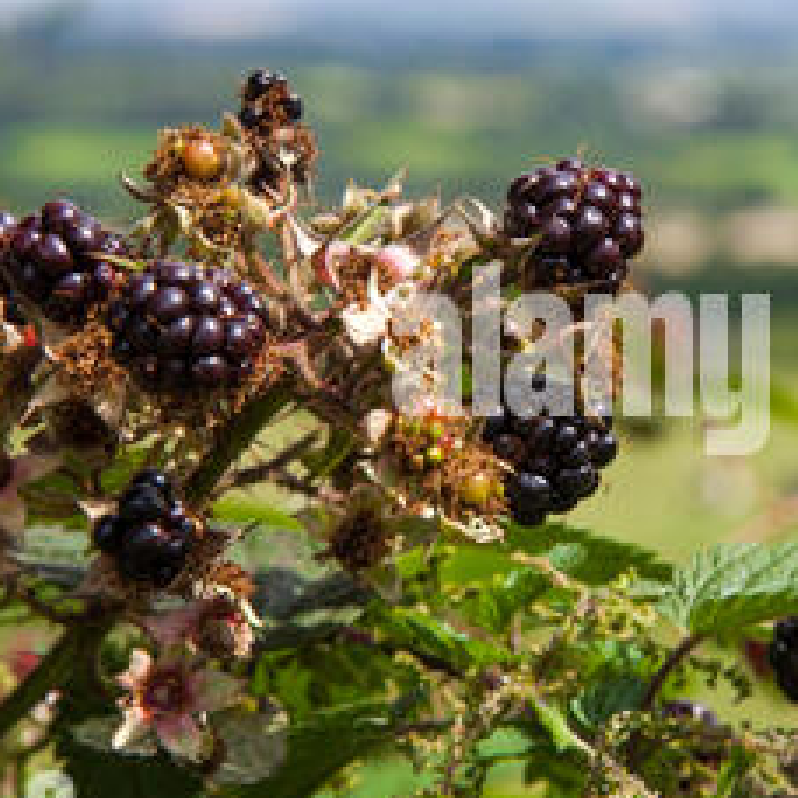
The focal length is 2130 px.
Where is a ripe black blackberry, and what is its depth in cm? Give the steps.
Position in the image: (187, 327)
Endpoints: (106, 320), (267, 337)
Size in the image = √((267 - 106)² + (337 - 320)²) = 162 px
Physical size ≈ 1.9 cm
Depth = focal length · physical size / size in the image = 2130 · 1.9 / 162 = 25.0 cm
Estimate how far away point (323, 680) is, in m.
0.292
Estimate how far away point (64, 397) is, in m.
0.252
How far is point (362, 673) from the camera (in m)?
0.289
